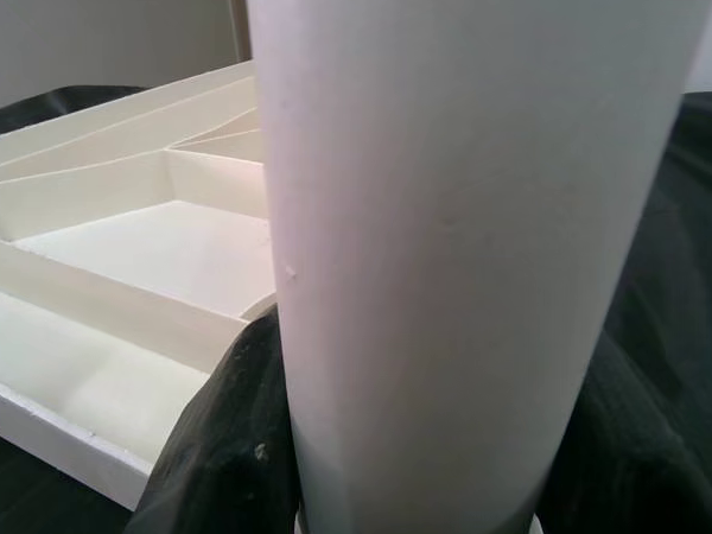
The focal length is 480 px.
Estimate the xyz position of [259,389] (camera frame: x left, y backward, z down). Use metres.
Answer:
(0.012, -0.062, 0.016)

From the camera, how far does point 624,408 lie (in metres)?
0.06

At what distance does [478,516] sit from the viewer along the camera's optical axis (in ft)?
0.19

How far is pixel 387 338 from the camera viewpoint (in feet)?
0.17

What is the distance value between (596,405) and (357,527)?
3.4 cm

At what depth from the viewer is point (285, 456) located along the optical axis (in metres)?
0.06

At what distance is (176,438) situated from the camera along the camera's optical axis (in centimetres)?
6.2

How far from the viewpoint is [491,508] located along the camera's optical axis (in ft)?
0.19

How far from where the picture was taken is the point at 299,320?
5.5 cm

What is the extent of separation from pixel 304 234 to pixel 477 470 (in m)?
0.03

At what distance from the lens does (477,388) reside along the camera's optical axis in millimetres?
52

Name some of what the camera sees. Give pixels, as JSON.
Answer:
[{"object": "white tube", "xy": [457, 253]}]

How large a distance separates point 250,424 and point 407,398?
0.02 metres

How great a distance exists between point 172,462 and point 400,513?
2.8 cm

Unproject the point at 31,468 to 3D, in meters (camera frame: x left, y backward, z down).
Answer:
(0.105, -0.157, 0.065)
